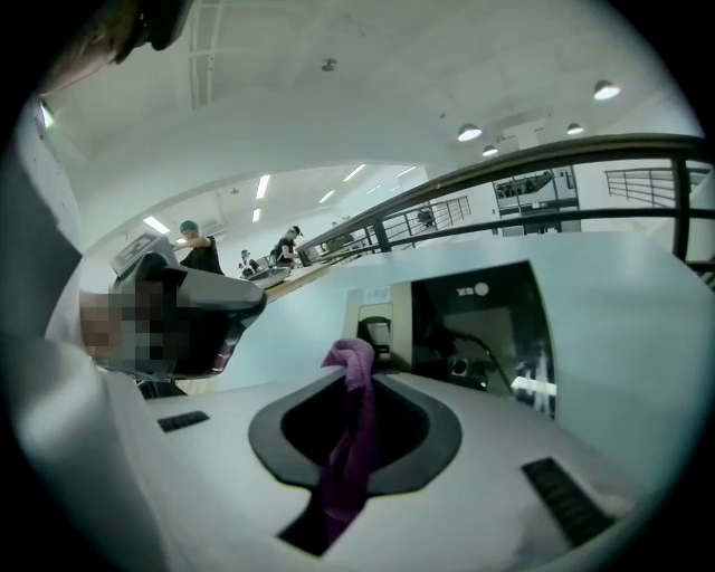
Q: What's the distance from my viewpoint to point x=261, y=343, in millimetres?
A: about 368 millimetres
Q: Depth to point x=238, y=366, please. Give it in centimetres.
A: about 29.1 centimetres
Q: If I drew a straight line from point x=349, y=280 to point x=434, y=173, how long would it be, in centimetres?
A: about 565.0 centimetres
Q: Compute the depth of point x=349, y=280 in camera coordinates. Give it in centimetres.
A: about 62.8 centimetres
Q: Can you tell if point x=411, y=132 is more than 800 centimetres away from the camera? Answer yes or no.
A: no
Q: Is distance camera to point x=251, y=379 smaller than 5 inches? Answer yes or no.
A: no
